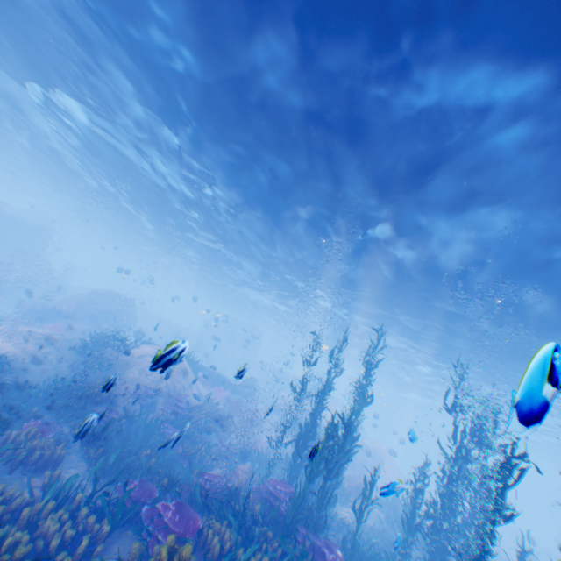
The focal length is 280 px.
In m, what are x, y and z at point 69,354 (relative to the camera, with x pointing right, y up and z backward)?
(-10.97, -3.85, -14.59)

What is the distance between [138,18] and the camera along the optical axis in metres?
8.83

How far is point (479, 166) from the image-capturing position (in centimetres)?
821

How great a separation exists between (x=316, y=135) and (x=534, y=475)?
112 meters

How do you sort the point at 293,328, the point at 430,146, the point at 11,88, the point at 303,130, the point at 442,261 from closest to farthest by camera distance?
the point at 430,146 → the point at 303,130 → the point at 442,261 → the point at 11,88 → the point at 293,328

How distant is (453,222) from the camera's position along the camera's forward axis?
412 inches

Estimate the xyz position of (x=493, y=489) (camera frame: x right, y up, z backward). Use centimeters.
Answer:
(674, -660, -886)

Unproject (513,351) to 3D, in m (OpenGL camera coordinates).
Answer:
(14.60, -4.48, -17.59)

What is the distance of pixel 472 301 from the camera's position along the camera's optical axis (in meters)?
14.6

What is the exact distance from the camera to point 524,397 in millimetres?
1486

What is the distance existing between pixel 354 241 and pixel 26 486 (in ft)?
47.6

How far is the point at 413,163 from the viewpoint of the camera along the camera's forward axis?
9055 mm

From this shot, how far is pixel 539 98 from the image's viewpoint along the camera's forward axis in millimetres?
6250

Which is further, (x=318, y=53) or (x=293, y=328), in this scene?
(x=293, y=328)

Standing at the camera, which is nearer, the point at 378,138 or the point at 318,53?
the point at 318,53

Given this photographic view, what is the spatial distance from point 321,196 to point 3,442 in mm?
13336

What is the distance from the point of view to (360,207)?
39.4 ft

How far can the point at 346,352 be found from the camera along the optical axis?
41156 millimetres

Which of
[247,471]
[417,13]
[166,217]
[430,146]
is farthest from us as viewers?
[166,217]

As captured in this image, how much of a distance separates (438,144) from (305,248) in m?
10.1

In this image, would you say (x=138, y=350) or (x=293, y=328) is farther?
(x=293, y=328)

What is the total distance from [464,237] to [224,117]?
34.2ft

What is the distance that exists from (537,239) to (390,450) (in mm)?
18600
